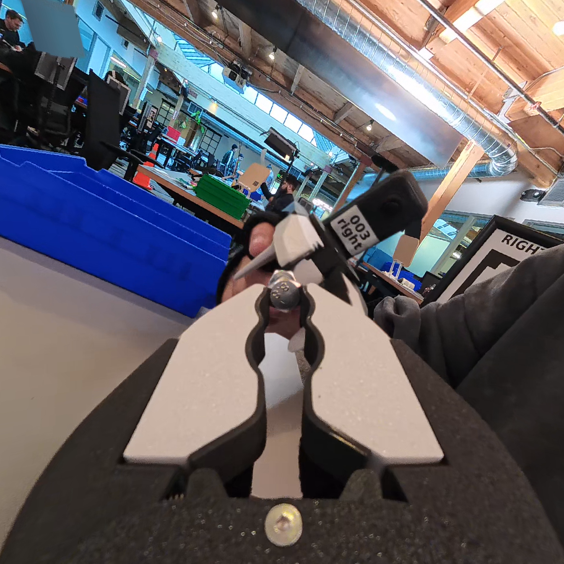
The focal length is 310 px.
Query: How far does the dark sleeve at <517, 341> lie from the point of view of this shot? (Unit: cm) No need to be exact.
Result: 36 cm
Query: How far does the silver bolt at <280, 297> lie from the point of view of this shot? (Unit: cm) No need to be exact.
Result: 13 cm
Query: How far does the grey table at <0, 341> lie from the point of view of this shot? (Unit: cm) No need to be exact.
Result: 25 cm
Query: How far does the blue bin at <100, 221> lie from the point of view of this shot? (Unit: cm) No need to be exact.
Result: 39 cm
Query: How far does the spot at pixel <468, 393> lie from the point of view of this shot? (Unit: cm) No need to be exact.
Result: 37 cm
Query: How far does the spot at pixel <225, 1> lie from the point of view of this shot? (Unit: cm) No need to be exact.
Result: 379 cm
